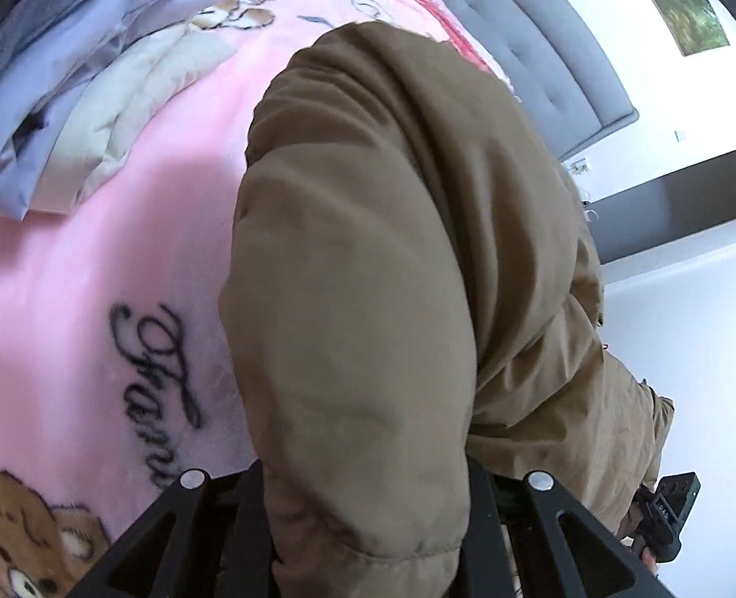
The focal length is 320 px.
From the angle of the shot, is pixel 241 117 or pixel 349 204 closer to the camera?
pixel 349 204

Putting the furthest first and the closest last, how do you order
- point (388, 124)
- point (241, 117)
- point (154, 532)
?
point (241, 117)
point (388, 124)
point (154, 532)

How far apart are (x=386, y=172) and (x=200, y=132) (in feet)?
0.650

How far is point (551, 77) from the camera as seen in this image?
101.8 cm

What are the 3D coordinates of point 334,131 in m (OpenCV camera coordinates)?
(-0.008, -0.042, 0.071)

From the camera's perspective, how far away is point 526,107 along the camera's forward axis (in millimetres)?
1151

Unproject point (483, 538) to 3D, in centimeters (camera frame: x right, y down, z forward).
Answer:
(2.4, 4.8, 4.7)

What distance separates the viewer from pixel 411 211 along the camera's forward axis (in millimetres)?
68

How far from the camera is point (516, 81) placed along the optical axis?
42.19 inches

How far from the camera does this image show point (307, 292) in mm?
60

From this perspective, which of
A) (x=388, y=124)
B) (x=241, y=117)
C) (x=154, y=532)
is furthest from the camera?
(x=241, y=117)

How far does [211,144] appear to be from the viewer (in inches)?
7.49

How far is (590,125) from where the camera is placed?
113.1 centimetres

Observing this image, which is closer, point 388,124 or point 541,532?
point 541,532

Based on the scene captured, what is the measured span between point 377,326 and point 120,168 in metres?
0.192

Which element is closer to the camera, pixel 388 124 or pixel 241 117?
pixel 388 124

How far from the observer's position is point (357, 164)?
6.8 cm

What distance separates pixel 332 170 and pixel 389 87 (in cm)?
3.3

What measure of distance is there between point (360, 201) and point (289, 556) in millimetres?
76

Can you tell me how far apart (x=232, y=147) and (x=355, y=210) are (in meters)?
0.193

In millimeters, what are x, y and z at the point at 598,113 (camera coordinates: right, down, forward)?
(1165, -974, 1070)

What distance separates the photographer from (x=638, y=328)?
1753 millimetres
